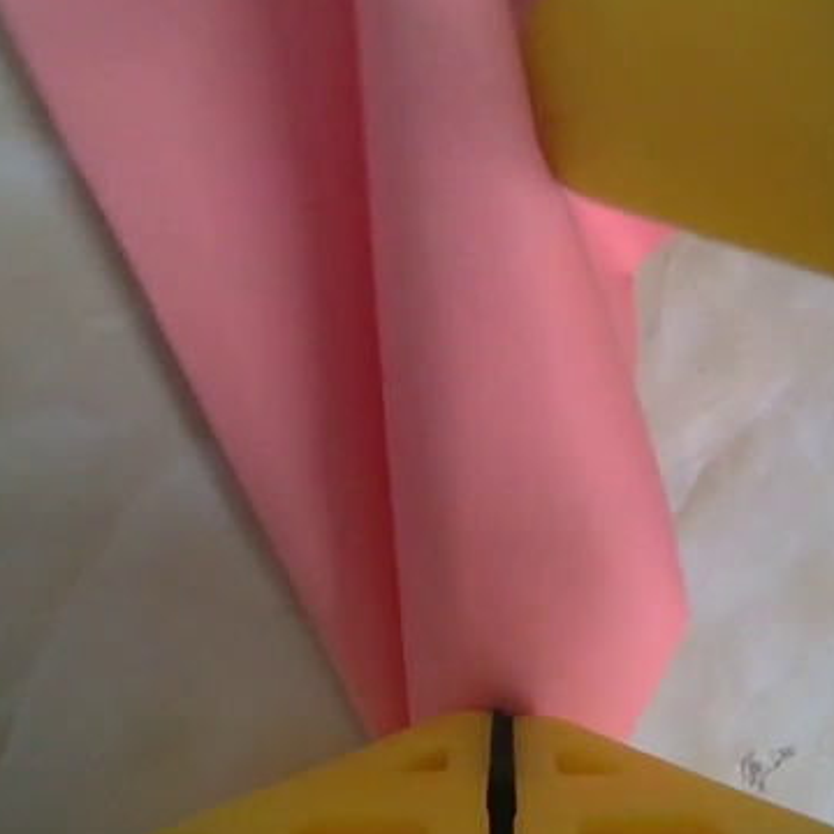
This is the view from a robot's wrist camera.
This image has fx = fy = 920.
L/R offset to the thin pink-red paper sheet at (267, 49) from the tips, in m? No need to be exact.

Left: 0.02 meters.

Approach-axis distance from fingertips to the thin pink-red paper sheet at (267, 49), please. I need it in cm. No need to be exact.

2 centimeters.

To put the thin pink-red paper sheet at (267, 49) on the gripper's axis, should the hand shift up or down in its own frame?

Up.

